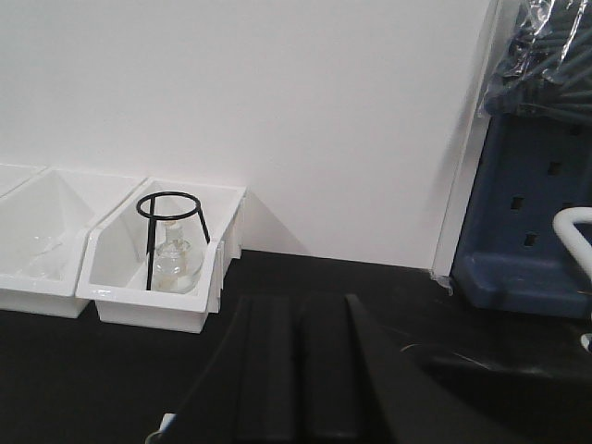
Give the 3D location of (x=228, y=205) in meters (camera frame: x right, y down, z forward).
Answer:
(-0.104, -0.005, 0.707)

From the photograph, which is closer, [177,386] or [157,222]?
[177,386]

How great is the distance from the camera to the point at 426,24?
59.9 centimetres

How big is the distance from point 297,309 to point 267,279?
589 mm

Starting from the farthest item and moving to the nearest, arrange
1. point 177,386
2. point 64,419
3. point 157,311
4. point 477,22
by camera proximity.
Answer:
point 477,22 > point 157,311 > point 177,386 > point 64,419

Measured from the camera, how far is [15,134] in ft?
2.342

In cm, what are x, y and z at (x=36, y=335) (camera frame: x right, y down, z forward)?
(-30.9, 15.0, 55.1)

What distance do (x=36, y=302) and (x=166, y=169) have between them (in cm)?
25.8

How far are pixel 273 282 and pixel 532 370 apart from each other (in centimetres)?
35.1

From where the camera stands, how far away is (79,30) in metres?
0.638

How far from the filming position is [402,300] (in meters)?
0.663

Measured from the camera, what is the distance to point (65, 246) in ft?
2.389

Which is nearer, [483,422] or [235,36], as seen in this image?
[483,422]

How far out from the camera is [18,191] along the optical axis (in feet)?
2.123

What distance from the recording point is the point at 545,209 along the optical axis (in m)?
0.657

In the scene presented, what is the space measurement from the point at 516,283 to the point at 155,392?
48.3 centimetres

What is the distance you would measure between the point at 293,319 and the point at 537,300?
0.621m

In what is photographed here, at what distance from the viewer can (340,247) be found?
2.445 feet

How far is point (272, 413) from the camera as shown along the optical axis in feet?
0.234

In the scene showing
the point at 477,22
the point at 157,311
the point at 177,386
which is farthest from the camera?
the point at 477,22

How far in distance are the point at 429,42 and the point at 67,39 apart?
1.629ft

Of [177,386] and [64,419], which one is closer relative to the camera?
[64,419]

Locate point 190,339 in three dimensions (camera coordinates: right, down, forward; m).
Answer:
(-0.129, 0.158, 0.561)
